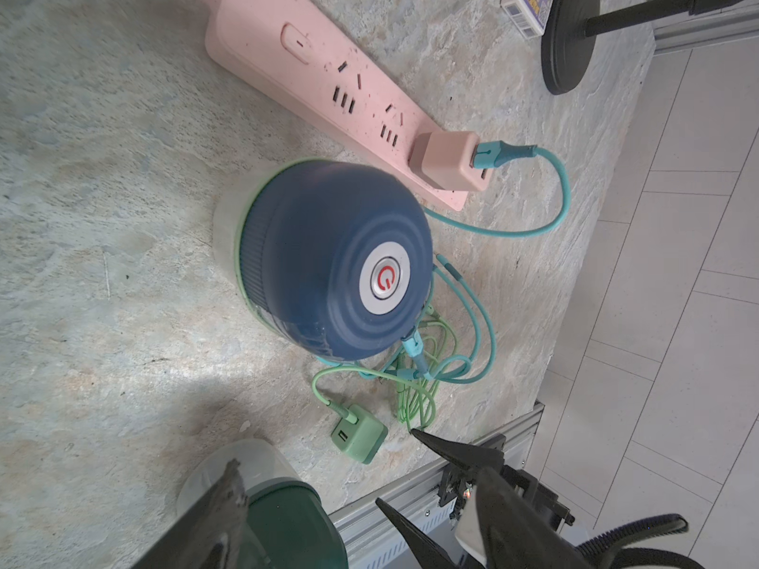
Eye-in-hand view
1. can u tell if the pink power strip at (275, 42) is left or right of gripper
Left.
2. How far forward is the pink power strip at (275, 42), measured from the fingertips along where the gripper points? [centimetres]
13 centimetres.
